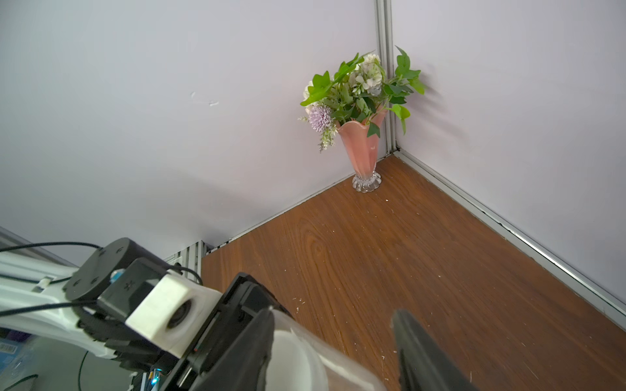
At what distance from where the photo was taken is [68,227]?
1.729ft

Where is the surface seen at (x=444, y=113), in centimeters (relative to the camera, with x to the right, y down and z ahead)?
(28.8, -18.8, 52.7)

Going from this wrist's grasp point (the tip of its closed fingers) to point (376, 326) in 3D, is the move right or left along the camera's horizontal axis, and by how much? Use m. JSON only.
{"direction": "right", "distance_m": 0.102}

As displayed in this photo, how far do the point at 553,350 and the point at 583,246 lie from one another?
174 millimetres

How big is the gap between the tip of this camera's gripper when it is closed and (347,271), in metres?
0.441

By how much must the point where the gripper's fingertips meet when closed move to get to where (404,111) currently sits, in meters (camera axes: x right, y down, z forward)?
(0.160, -0.210, 0.344)

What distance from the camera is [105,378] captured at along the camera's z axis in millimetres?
492

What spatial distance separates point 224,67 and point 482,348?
708 mm

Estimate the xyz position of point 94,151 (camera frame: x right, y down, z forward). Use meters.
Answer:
(-0.494, -0.092, 0.471)

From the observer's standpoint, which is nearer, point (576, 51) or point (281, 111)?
point (576, 51)

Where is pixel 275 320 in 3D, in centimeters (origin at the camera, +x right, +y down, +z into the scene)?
(-2.7, 6.4, 12.2)

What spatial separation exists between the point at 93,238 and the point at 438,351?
79.7 cm

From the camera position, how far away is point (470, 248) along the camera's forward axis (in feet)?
1.598

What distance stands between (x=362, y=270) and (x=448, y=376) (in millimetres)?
467

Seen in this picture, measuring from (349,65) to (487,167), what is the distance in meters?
0.365

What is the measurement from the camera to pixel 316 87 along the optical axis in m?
0.468

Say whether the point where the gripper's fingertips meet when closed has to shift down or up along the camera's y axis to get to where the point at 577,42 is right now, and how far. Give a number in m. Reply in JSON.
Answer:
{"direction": "up", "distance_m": 0.239}

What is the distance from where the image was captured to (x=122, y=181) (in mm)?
519

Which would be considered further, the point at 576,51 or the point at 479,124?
the point at 479,124

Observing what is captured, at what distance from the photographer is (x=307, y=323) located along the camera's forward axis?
46.2cm

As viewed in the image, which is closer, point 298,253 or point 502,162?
point 502,162

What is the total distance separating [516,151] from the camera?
0.414 metres

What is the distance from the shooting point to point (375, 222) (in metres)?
0.592

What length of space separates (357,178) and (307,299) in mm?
355

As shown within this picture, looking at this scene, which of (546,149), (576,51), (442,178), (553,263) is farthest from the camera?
(442,178)

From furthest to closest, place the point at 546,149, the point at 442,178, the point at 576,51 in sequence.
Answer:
the point at 442,178, the point at 546,149, the point at 576,51

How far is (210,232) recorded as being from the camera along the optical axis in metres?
0.678
